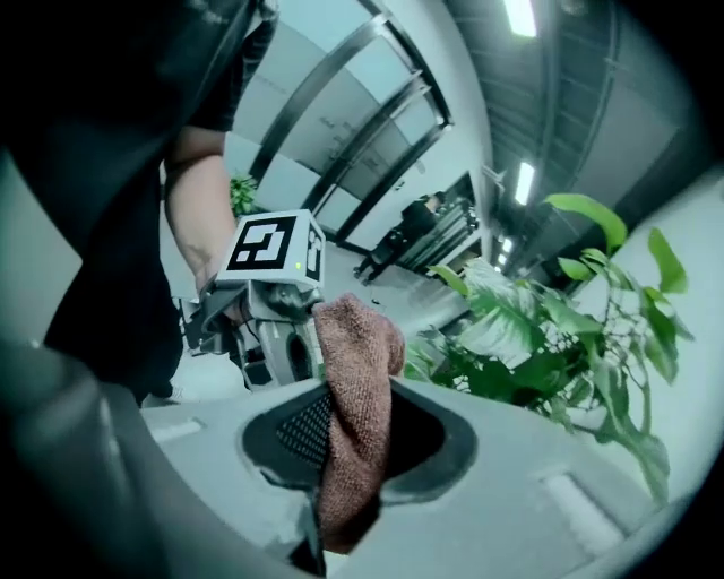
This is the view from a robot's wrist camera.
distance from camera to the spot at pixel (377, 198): 236 centimetres
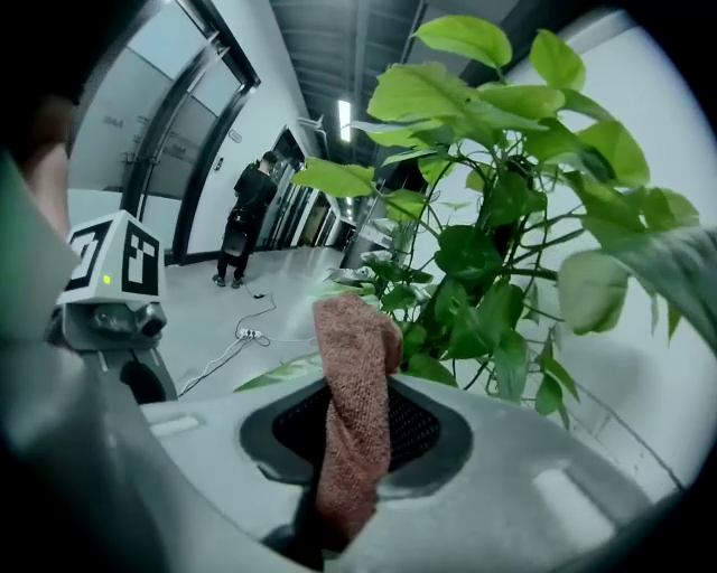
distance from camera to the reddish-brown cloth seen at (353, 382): 8 centimetres
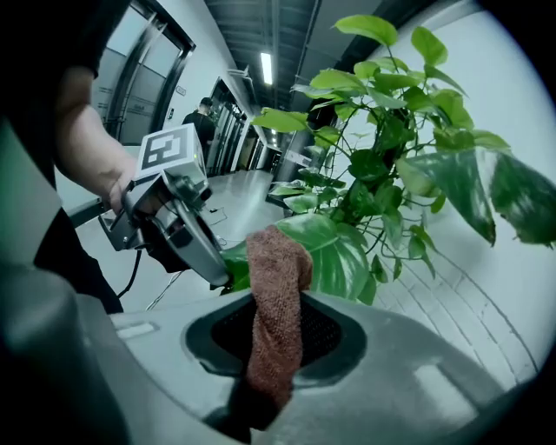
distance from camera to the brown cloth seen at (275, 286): 8 centimetres
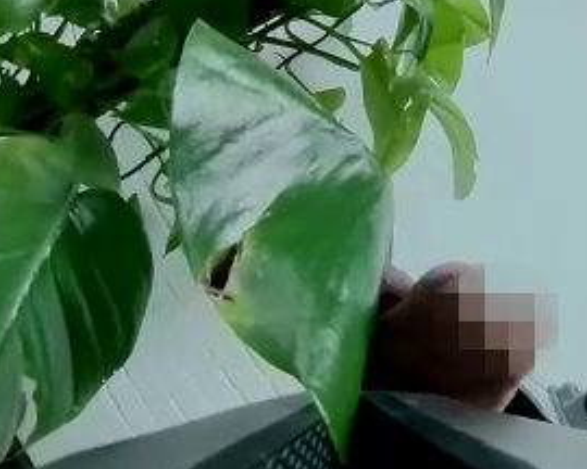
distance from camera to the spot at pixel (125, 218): 27 centimetres
